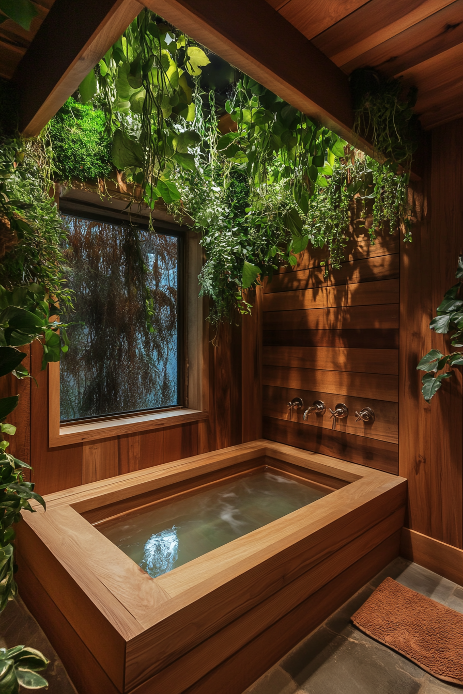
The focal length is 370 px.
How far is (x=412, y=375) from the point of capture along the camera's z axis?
2.07m

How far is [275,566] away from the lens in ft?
4.33

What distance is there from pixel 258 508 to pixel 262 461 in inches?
25.2

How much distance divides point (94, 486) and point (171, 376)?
0.92m

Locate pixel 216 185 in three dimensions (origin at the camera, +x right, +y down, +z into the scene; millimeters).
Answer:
(-89, -974, 2221)

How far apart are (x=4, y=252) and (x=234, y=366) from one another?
1670mm

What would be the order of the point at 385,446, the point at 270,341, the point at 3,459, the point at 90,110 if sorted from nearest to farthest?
the point at 3,459
the point at 90,110
the point at 385,446
the point at 270,341

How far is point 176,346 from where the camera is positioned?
2658 millimetres

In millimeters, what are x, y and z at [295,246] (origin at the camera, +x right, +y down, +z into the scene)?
(359, -568, 2078)

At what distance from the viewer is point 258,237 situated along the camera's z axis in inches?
92.9

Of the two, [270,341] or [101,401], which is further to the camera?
[270,341]

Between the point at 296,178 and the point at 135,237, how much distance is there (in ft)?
3.81

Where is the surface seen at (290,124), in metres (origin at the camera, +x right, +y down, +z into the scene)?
(0.23, -0.86, 1.43)

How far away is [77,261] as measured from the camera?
217cm

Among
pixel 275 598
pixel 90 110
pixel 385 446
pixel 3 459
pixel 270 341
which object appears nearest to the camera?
pixel 3 459

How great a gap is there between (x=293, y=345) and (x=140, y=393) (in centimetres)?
113

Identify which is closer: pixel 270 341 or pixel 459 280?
pixel 459 280

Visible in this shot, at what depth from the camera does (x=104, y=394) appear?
229 cm

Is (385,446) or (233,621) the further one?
(385,446)

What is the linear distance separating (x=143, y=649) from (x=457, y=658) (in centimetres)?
124

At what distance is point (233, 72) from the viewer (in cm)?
178

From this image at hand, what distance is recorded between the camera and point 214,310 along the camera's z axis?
2.43m

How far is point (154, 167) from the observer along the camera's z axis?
1.41m
